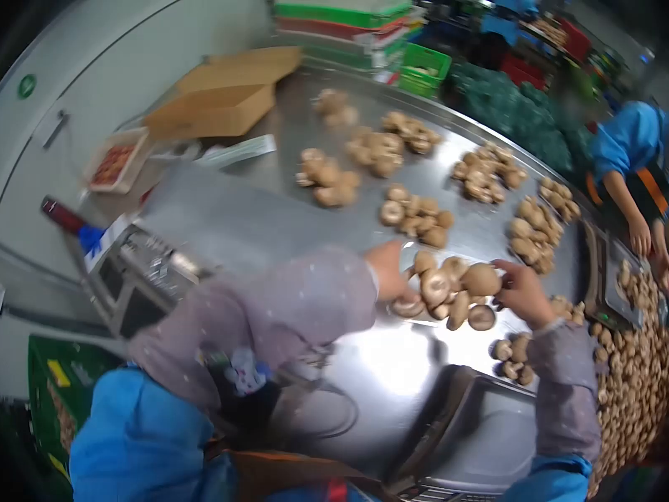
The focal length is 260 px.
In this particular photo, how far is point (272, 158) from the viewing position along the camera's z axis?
0.677 metres

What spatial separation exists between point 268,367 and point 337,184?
0.451m

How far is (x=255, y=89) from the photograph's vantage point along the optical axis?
65.0cm

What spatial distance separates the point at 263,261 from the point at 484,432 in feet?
1.725

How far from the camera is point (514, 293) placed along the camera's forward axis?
28.5cm

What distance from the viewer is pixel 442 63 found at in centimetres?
170.0

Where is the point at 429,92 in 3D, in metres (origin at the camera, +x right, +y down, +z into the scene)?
(0.826, -1.402, 1.847)

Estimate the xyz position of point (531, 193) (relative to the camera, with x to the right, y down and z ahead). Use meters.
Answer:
(0.604, -0.176, 0.607)

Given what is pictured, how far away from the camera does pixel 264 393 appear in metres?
0.374

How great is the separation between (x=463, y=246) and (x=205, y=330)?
0.585m

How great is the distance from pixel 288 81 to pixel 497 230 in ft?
2.993

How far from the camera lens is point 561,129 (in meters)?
1.278

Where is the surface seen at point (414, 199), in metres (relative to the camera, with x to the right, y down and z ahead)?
(0.183, -0.118, 0.565)

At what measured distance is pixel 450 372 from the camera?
461 mm

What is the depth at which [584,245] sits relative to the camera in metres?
0.551

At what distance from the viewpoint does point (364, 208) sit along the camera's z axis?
1.980 ft
